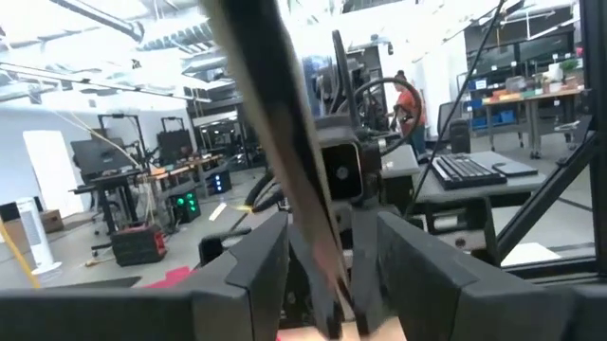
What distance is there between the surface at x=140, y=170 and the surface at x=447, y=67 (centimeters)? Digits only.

478.4

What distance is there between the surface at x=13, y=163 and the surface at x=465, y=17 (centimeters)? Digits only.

687.8

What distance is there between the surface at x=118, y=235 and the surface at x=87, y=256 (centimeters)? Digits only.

97.4

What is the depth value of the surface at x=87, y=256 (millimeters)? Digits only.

3919

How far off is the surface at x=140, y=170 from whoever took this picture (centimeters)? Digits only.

392.2

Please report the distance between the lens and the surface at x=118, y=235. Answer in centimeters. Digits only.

338.9

